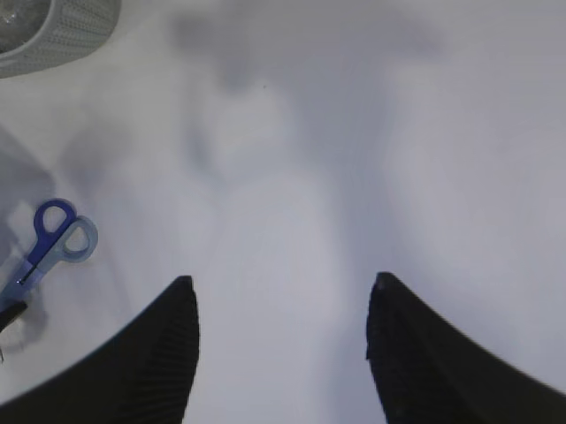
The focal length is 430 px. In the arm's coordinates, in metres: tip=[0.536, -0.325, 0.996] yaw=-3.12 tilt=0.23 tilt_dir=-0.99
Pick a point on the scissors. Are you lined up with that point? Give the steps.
Scissors: at (51, 249)
Where the gripper would land: (309, 169)
Gap right in the image: about -0.193 m
Gap up in the image: about -0.063 m
Image right, in the arm's axes = (cos(yaw), sin(yaw)) = (cos(-3.12), sin(-3.12)) = (-1.000, -0.022)
Image up, in the arm's axes = (-sin(yaw), cos(yaw)) = (0.022, -1.000)
Move = gap right * image right + gap up * image up = -0.193 * (-1.000, -0.022) + (-0.063) * (0.022, -1.000) = (0.192, 0.067) m
Target = tip + move = (0.536, -0.325) + (0.192, 0.067) = (0.728, -0.258) m
Distance to move = sqrt(0.192^2 + 0.067^2) = 0.203 m
Lined up (within 0.02 m)? 0.203 >= 0.02, so no
